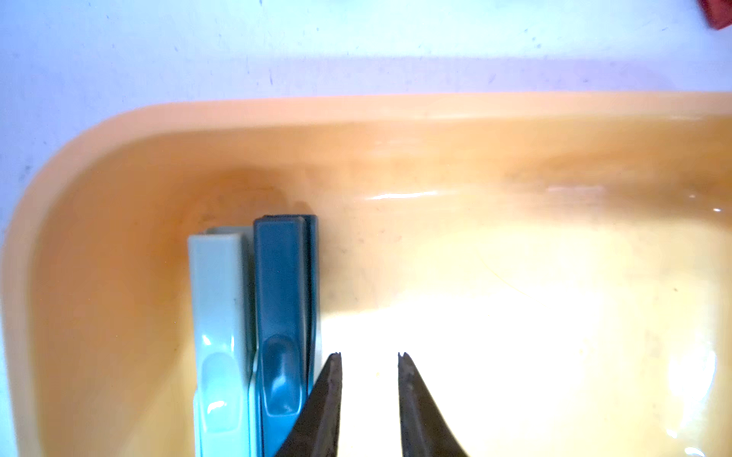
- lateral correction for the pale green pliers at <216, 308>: Left
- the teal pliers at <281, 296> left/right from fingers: 0.04 metres left
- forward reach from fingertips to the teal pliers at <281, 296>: 0.02 metres
